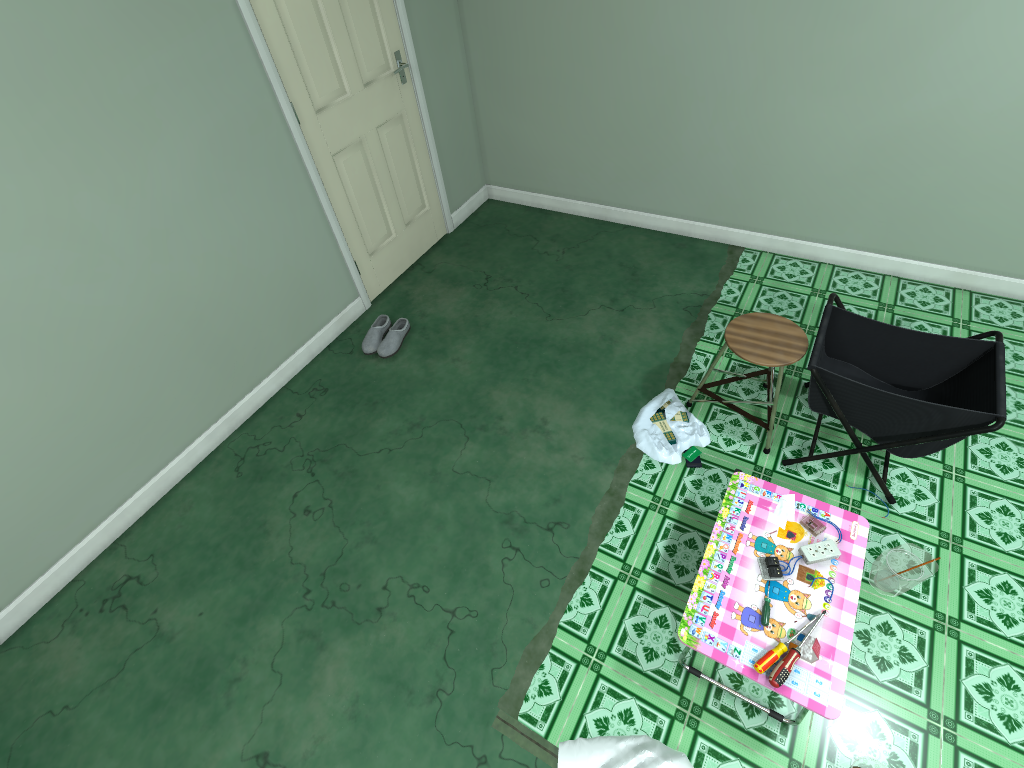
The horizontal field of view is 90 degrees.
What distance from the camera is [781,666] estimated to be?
1292 millimetres

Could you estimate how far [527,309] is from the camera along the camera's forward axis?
2.786 metres

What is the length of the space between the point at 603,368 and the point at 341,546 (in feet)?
4.522

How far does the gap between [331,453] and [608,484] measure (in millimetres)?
1216

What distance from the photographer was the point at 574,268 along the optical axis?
298.8cm

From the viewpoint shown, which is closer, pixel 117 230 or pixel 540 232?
pixel 117 230

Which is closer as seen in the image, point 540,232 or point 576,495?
point 576,495

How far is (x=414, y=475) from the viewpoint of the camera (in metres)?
2.145

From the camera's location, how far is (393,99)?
2.656 metres

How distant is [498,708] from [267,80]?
2.461 metres

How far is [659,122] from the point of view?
272.0 centimetres

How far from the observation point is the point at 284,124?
218.4 cm

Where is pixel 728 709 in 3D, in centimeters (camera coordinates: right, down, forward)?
(62.8, 94.4, 148.1)

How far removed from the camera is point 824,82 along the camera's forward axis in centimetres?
225.0

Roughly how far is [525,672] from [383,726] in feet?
1.495

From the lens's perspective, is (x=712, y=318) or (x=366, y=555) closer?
(x=366, y=555)

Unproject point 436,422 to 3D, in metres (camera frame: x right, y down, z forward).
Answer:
(-0.344, 0.175, 2.325)

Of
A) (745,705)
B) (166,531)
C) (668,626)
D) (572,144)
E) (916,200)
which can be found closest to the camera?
(745,705)

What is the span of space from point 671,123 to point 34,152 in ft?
8.671

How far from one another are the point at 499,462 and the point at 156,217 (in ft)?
5.210

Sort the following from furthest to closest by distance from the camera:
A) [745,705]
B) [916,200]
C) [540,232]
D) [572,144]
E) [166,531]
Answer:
[540,232]
[572,144]
[916,200]
[166,531]
[745,705]

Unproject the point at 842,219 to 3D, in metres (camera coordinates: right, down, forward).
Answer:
(1.678, -0.835, 2.591)

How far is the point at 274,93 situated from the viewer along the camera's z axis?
6.903 ft
